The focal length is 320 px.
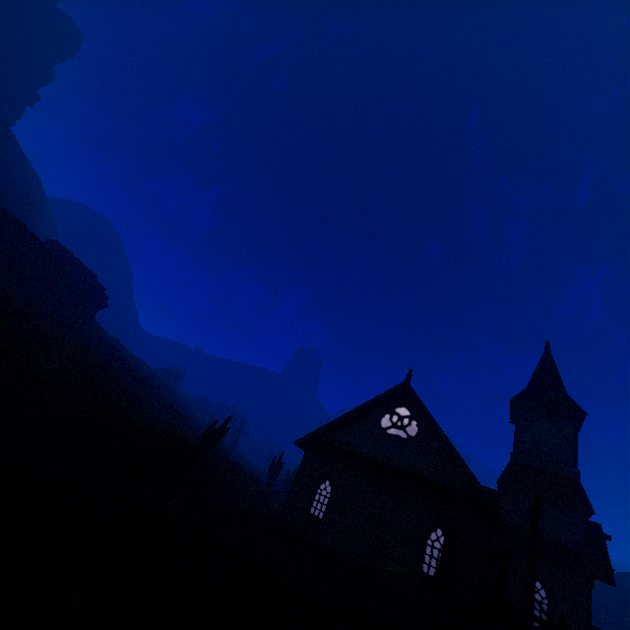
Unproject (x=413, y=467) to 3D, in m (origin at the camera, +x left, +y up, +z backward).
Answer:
(-5.11, -7.86, -16.28)

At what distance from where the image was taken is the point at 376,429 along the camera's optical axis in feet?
60.1

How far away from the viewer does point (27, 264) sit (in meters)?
28.2

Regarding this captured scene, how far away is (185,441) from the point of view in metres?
17.8

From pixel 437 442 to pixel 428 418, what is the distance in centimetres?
124

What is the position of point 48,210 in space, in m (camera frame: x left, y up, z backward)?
(51.59, 20.31, -61.03)

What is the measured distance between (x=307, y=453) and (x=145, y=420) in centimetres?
950

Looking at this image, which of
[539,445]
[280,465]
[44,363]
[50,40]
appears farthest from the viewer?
[50,40]

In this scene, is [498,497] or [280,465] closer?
[498,497]

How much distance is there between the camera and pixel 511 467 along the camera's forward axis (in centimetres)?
1964

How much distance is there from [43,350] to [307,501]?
16.2 metres

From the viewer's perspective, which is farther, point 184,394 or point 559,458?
point 184,394

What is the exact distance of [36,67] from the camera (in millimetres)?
53562

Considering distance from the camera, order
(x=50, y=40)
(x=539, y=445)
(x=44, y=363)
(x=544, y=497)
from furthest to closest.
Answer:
(x=50, y=40) > (x=539, y=445) > (x=544, y=497) > (x=44, y=363)

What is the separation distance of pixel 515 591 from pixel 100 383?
998 inches

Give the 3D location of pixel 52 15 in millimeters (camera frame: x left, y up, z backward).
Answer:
(46638, 53287, -56000)

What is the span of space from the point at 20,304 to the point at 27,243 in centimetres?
1137

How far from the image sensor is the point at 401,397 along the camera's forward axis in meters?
18.4

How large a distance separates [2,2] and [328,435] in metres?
82.6

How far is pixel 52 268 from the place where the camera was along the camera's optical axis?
31.3 m

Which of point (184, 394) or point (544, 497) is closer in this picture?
point (544, 497)

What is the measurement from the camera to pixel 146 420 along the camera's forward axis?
17719 mm

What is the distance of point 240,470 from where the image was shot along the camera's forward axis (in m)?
26.6
